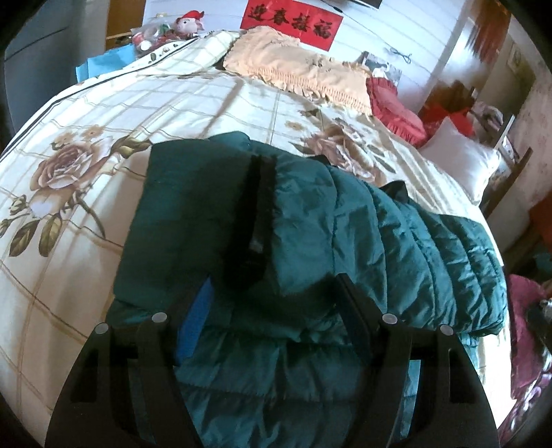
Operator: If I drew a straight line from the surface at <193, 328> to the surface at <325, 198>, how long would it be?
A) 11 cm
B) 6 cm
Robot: A
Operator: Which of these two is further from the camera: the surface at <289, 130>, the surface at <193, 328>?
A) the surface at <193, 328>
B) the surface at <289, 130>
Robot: B
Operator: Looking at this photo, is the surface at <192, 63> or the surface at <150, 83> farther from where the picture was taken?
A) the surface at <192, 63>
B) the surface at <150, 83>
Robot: A
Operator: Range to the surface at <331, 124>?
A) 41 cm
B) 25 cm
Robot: A
